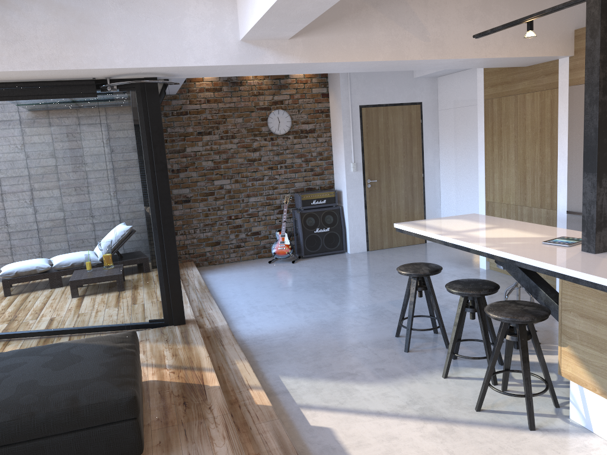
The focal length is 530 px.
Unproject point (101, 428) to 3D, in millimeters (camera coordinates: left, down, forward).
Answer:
(945, 901, 2453)

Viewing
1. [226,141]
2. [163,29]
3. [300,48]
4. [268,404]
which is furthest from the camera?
[226,141]

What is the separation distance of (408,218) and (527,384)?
5.15 metres

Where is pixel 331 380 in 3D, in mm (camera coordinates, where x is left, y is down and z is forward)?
(-198, 1018, 3703)

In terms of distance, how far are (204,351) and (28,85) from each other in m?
2.33

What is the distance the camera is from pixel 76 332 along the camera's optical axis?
178 inches

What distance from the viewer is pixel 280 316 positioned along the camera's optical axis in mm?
5153

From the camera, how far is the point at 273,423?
9.78 ft

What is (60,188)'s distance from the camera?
4.32 m

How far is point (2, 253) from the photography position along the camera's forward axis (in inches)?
173

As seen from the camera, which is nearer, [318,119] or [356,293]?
[356,293]

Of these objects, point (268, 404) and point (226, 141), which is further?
point (226, 141)

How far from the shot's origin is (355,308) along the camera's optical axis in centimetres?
522

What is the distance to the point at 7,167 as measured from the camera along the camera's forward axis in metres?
4.28

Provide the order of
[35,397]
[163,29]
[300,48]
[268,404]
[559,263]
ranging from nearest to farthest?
1. [35,397]
2. [559,263]
3. [268,404]
4. [163,29]
5. [300,48]

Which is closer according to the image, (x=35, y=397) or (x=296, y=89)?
(x=35, y=397)

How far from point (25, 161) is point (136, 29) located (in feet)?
5.04

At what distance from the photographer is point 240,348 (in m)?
4.14

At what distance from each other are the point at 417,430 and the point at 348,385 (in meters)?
0.70

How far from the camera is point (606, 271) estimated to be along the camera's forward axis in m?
2.65

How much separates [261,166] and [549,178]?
3943mm

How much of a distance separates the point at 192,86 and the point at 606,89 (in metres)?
5.50

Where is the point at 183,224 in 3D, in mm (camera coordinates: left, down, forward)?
(1696, -160, 7428)
